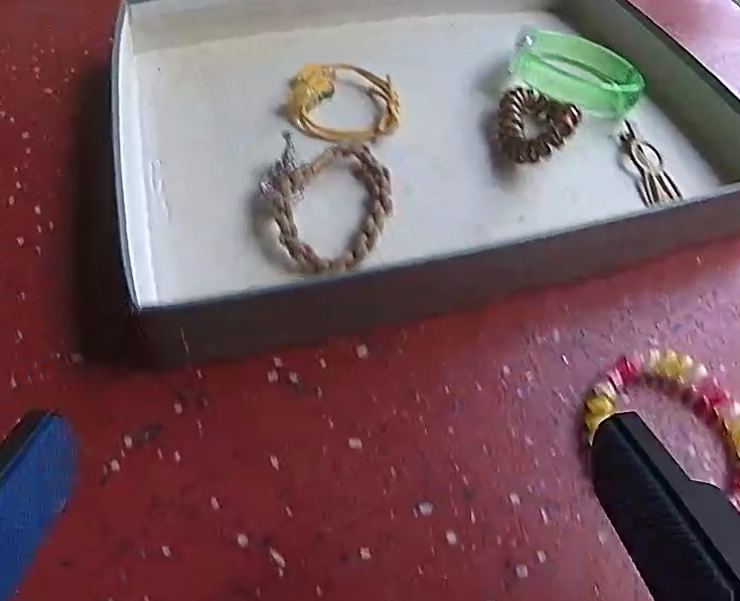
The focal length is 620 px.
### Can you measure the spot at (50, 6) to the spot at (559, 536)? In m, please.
It's about 0.416 m.

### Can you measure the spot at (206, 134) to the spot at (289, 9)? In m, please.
It's about 0.104 m.

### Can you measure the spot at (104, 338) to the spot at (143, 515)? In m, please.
It's about 0.066 m.

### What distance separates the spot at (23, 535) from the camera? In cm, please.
The spot at (23, 535) sits about 8.7 cm away.

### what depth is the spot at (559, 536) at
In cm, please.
Looks like 17.4 cm.

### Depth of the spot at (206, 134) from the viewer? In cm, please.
That's 26.6 cm.

